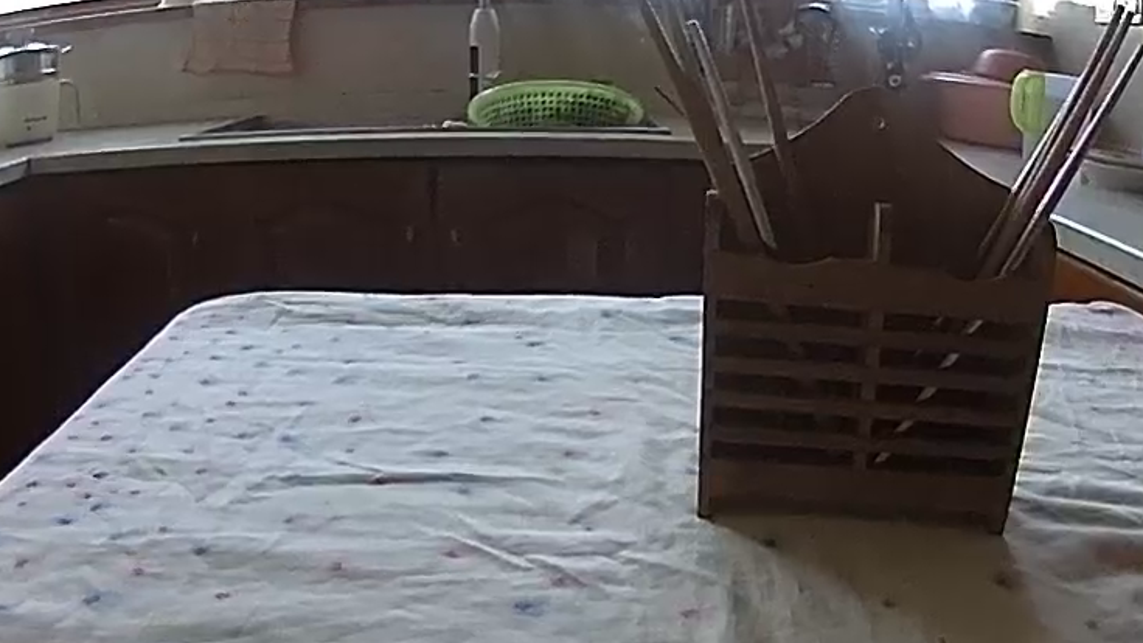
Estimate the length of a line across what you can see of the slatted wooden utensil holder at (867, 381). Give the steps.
Real span ≈ 19.1 cm
Opposite edges: (868, 517), (887, 92)
Span in pixels = sqrt((887 - 868)^2 + (517 - 92)^2) = 425 px
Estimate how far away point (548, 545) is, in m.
0.38
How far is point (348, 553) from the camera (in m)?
0.36
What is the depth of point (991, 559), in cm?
37.7
